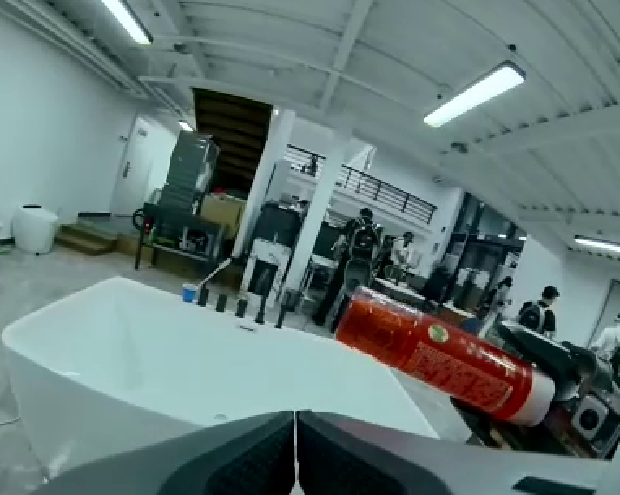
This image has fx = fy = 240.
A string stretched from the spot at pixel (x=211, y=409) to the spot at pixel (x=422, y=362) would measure one hundred twenty-five centimetres.
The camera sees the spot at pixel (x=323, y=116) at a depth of three hundred twenty-four centimetres.
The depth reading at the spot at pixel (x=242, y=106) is three hundred sixty-six centimetres.
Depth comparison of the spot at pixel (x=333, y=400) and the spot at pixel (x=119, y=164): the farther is the spot at pixel (x=119, y=164).
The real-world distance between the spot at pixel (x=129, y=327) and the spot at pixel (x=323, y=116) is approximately three hundred thirty-one centimetres.
